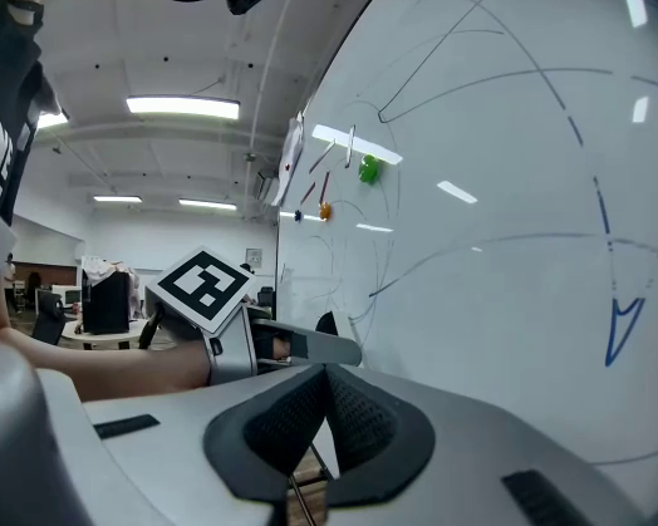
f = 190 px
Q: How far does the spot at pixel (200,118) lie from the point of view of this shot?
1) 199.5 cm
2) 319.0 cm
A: 1
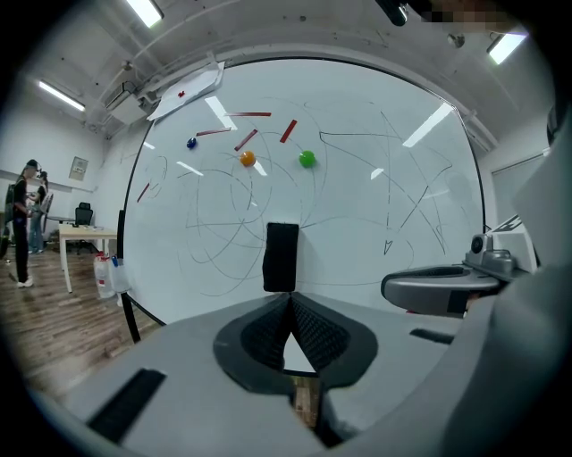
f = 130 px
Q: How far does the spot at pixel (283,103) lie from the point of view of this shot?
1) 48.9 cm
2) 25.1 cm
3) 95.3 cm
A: 2
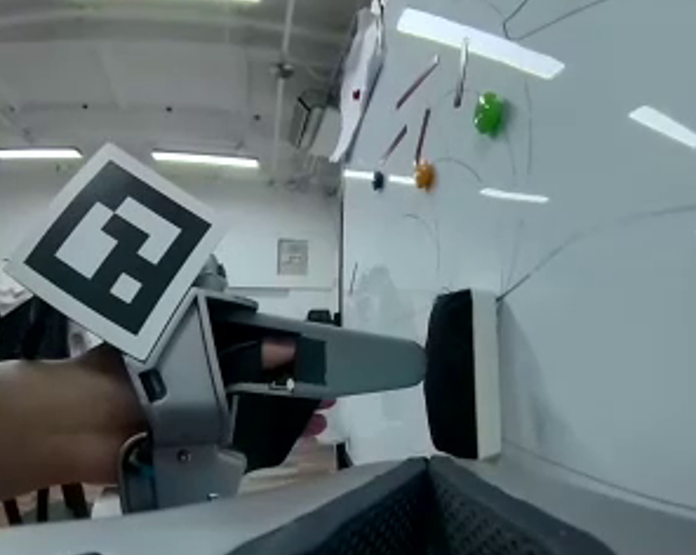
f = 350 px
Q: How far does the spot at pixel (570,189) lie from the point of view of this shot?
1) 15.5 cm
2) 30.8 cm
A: 1
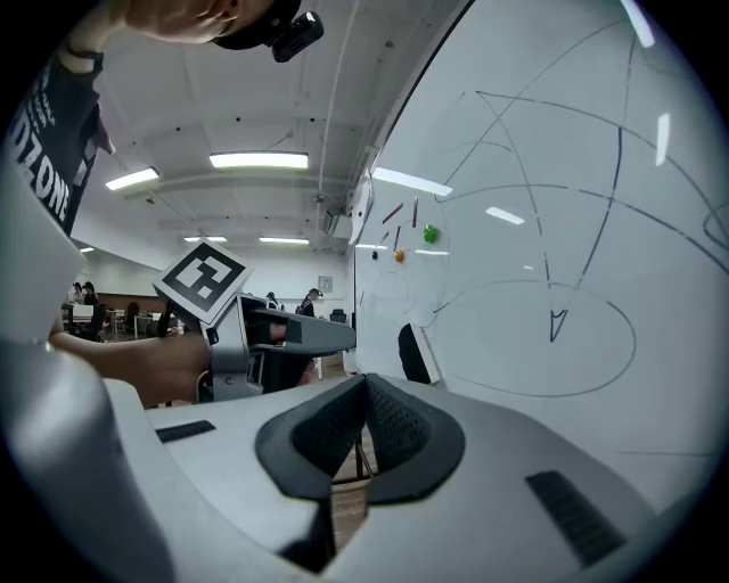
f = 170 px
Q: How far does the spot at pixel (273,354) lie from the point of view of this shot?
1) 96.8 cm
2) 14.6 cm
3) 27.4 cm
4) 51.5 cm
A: 2
